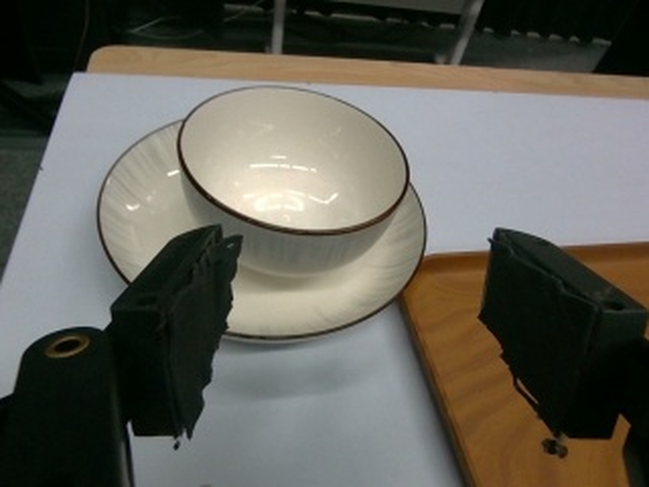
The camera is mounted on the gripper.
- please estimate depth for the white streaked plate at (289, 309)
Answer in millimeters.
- 229mm or so.
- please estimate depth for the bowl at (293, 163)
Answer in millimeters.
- 268mm or so.
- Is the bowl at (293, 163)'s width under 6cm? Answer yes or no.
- No.
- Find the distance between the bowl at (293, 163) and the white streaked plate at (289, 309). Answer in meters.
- About 0.091m, straight-line.
